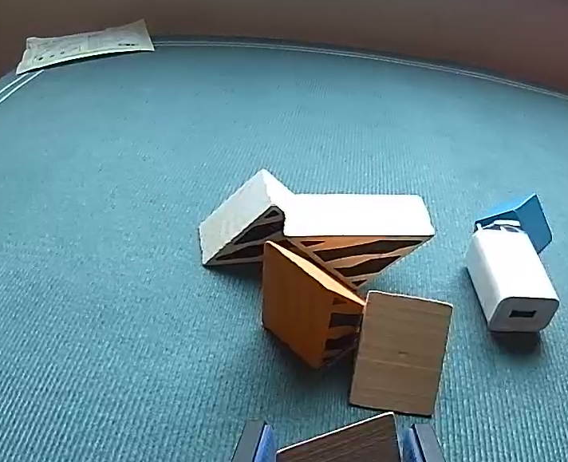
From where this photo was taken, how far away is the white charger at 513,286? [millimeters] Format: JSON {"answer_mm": 179}
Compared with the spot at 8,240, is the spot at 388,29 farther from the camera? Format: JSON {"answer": true}
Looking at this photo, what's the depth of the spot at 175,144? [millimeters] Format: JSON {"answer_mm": 303}
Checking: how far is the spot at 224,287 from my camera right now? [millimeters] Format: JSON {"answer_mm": 199}
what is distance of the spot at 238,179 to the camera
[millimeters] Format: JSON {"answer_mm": 270}
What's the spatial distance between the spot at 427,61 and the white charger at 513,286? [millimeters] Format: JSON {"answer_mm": 393}
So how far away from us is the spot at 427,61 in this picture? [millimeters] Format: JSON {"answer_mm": 505}
